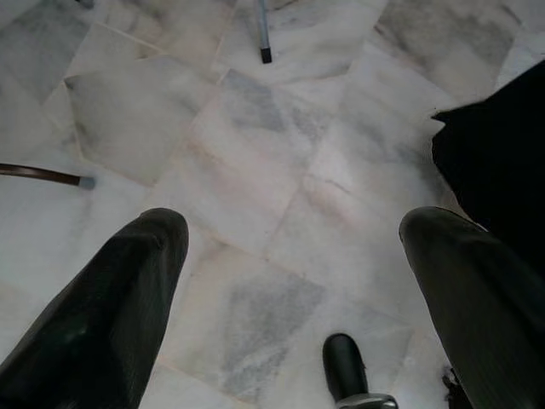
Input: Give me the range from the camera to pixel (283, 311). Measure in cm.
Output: Roughly 62.4cm
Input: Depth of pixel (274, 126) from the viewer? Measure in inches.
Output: Roughly 28.2in
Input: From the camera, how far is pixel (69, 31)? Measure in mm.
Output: Roughly 806mm
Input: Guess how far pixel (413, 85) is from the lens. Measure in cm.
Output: Roughly 76.1cm
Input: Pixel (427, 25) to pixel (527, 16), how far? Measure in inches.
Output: Roughly 9.9in
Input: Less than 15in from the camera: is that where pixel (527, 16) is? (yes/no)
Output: No
